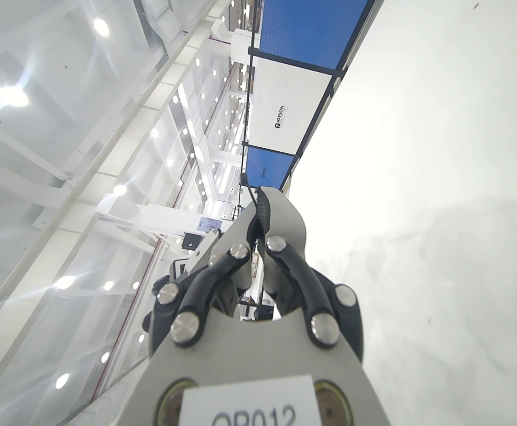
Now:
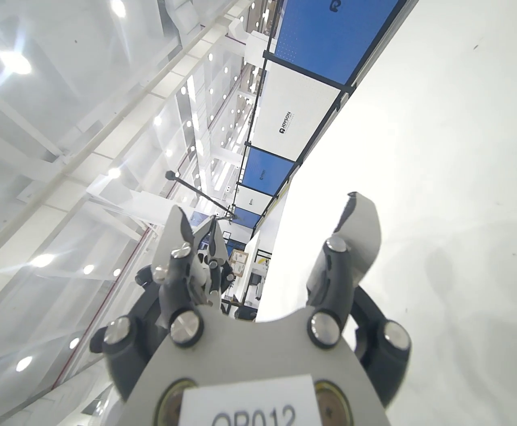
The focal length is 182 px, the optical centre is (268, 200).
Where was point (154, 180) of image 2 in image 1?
[159, 191]
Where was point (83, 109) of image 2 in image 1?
[82, 131]
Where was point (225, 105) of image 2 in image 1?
[219, 107]
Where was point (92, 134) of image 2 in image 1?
[93, 154]
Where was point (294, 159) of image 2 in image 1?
[293, 152]
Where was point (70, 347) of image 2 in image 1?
[102, 361]
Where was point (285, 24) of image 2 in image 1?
[267, 17]
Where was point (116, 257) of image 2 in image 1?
[133, 271]
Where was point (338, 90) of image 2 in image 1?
[329, 76]
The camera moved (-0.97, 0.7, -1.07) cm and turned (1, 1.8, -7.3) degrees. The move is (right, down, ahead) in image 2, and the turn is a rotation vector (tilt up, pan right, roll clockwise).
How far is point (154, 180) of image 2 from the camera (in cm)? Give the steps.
In image 1: (159, 191)
Lens distortion: small
With the camera's turn undone = (159, 191) rotated by (-1, -1.8, 7.3) degrees = (153, 180)
Disparity in x = 153 - 154 = -1 px, too small to triangulate
Depth ≈ 429.3 cm
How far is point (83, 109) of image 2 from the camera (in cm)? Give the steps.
In image 1: (82, 131)
Lens distortion: small
With the camera's turn undone = (82, 131) rotated by (-1, -1.8, 7.3) degrees = (82, 108)
Disparity in x = 82 - 83 = -1 px, too small to triangulate
Depth ≈ 282.6 cm
